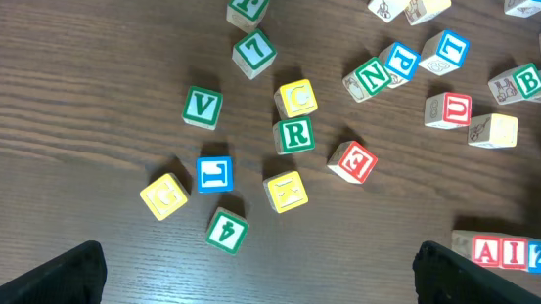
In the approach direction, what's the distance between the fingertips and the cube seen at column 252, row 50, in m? Approximately 0.228 m.
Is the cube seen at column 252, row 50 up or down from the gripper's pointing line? Up.
